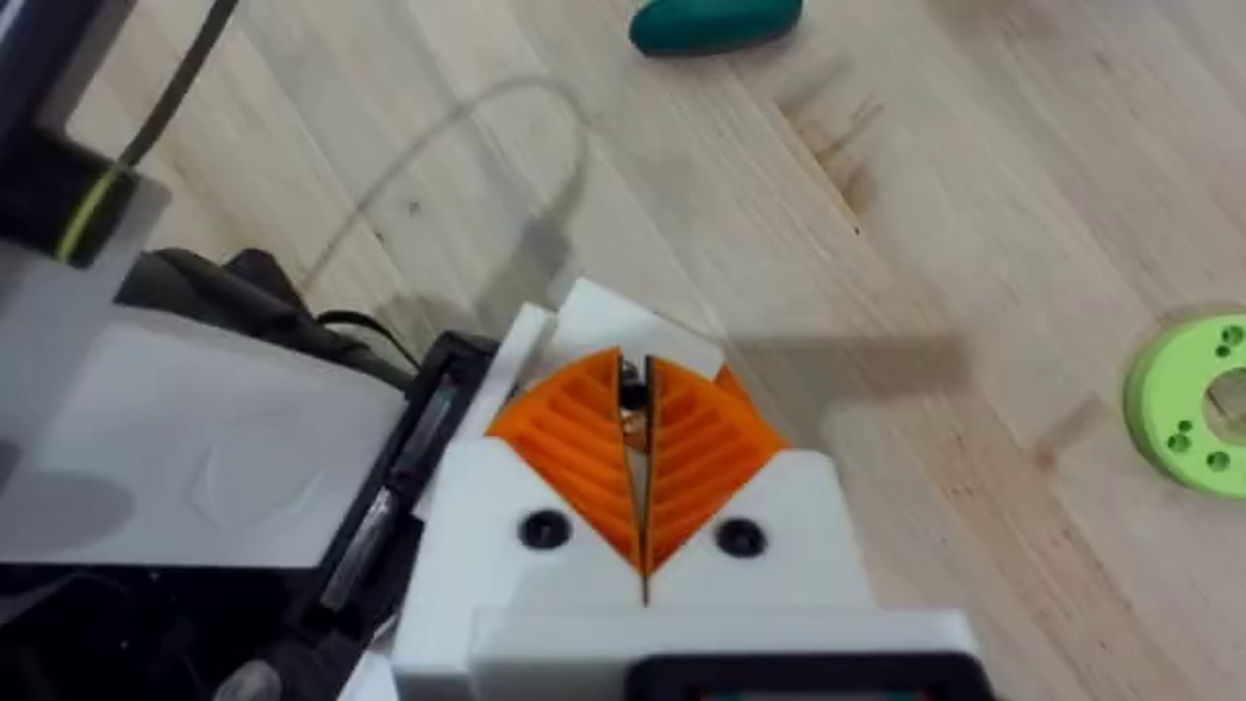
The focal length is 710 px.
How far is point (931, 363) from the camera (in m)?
0.379
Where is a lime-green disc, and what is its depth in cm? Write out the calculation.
Position in the image: (1196, 351)
Endpoints: (1184, 324), (1184, 483)
Apparent size = 483 - 324 = 159 px
Actual size ≈ 7.8 cm
Distance from the camera = focal length × actual size / apparent size = 710 × 7.8 / 159 = 34.8 cm
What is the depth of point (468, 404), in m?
0.210
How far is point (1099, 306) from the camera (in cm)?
36.9
